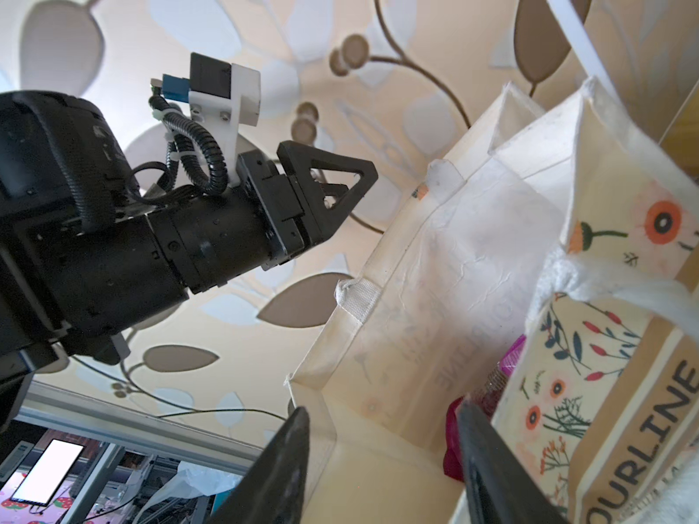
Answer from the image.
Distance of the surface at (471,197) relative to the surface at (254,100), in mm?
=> Approximately 207mm.
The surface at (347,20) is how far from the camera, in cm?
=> Looks like 27.8cm.
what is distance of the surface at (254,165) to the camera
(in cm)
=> The surface at (254,165) sits about 19.0cm away.
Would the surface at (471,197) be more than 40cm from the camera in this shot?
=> No.
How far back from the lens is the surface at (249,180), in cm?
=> It's 19.1cm away.
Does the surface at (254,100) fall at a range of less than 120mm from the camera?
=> No.
